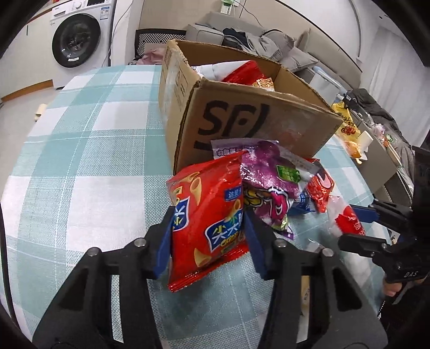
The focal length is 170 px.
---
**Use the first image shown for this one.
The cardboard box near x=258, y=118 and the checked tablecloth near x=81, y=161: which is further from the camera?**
the checked tablecloth

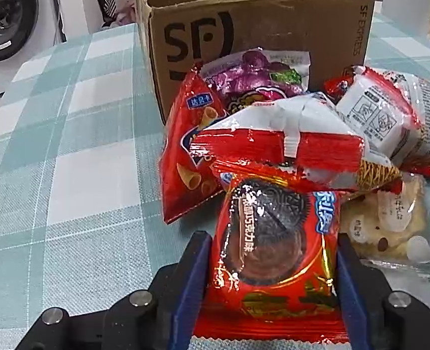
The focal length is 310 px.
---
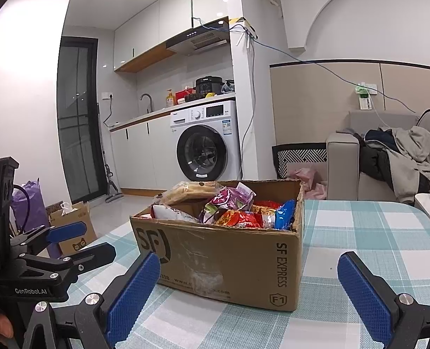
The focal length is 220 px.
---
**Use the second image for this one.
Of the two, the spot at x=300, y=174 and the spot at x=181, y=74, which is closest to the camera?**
the spot at x=300, y=174

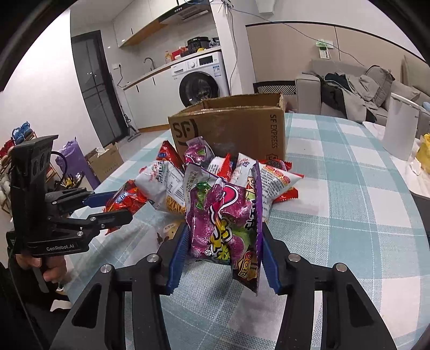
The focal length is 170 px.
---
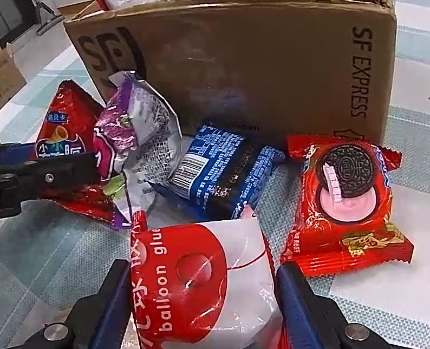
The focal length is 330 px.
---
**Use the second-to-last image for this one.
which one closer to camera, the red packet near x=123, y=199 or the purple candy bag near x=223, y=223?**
the purple candy bag

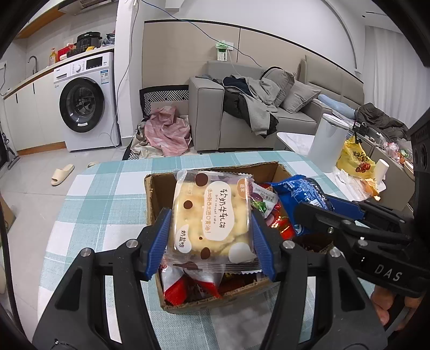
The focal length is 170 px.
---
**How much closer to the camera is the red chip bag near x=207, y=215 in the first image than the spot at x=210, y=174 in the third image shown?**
2011 millimeters

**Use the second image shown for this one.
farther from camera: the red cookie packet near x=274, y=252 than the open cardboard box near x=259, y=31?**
no

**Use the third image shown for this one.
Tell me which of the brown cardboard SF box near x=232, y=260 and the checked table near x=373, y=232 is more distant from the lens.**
the checked table

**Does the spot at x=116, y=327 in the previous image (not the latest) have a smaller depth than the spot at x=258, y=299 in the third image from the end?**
yes

